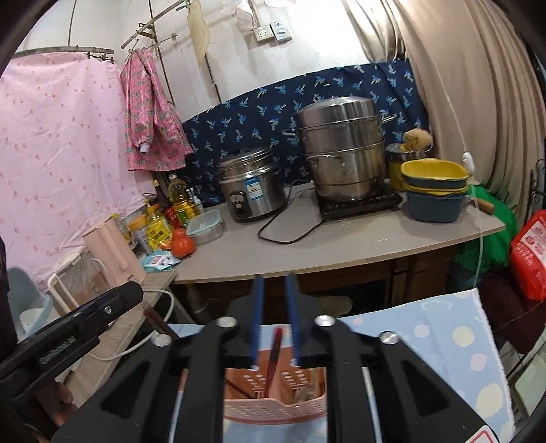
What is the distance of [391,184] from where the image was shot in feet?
2.399

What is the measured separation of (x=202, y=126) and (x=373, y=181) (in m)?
0.834

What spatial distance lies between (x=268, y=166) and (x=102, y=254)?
0.649 meters

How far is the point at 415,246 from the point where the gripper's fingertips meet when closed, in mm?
466

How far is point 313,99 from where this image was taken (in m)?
0.796

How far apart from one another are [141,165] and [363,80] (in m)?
1.094

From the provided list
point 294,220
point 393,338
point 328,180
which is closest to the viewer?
point 393,338

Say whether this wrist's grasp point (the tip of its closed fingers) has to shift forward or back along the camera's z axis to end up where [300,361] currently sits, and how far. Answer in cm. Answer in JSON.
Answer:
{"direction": "back", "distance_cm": 6.6}

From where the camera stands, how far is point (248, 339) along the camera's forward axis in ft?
0.225

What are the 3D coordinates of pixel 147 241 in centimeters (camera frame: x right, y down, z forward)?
(-54.3, 5.4, 79.2)

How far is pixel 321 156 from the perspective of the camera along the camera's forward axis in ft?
1.915

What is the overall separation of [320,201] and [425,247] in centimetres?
38.0

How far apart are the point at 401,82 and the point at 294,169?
27.15 inches

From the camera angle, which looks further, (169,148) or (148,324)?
(169,148)

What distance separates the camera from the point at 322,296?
3.149 feet

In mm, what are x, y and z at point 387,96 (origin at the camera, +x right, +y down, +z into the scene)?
(491, -576, 690)

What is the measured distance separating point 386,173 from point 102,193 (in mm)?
1234

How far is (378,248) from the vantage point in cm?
48.1

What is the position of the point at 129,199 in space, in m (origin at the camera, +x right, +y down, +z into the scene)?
(-0.727, -0.151, 0.874)

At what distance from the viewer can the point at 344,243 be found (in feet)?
1.779

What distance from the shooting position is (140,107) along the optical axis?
72.0 cm

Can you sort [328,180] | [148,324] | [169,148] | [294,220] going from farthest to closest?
1. [169,148]
2. [294,220]
3. [328,180]
4. [148,324]

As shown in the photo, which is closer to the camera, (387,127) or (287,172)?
(387,127)

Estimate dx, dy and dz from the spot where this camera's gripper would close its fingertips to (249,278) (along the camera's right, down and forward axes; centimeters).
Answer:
(-6.6, 9.3, 41.5)

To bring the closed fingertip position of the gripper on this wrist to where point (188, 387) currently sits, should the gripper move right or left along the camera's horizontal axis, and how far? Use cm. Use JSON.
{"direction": "left", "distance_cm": 2.5}

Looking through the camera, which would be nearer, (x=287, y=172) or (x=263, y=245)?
(x=263, y=245)

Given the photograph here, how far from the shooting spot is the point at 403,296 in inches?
26.79
